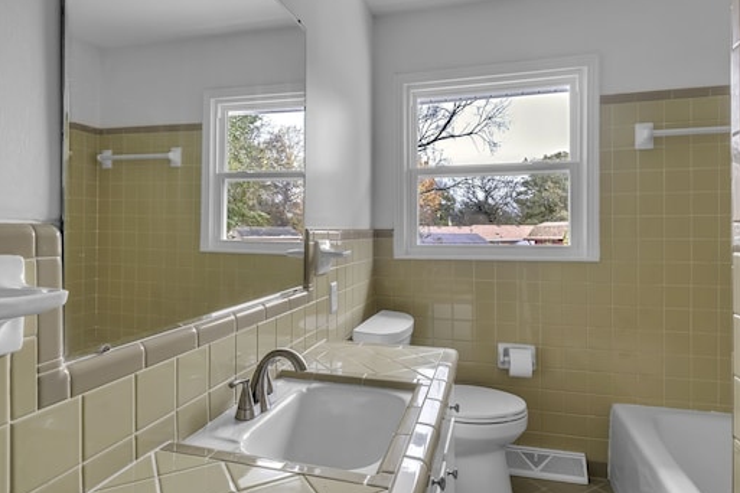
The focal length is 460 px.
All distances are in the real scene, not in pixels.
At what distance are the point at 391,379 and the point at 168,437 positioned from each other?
60cm

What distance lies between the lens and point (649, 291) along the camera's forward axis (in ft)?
7.63

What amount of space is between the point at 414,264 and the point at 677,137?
1.45 m

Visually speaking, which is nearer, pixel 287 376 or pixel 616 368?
pixel 287 376

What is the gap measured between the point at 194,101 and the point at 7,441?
75cm

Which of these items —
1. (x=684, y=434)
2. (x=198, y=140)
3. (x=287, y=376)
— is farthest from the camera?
(x=684, y=434)

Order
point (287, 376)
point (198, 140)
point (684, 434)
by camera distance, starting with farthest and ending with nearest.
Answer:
point (684, 434) → point (287, 376) → point (198, 140)

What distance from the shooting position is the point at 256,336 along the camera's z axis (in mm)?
1312

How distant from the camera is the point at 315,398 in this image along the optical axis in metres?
1.32

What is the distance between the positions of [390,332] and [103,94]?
1.64 meters

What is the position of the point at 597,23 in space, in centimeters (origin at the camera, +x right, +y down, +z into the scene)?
(117, -115, 235)

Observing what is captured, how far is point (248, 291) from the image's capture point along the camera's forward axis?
1.31 m

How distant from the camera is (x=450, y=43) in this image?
2.57 m

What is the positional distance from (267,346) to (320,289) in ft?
1.60

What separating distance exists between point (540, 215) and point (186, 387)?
2.06 metres

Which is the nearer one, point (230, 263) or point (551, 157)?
point (230, 263)

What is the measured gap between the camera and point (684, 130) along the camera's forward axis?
2.20 metres

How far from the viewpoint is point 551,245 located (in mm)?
2479

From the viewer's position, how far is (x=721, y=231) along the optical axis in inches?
87.3

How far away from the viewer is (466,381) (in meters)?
2.57

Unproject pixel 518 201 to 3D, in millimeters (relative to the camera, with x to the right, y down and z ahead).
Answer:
(818, -253, 2551)

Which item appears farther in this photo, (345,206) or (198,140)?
(345,206)

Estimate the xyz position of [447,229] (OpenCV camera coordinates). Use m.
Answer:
(0.45, -0.10, 2.66)
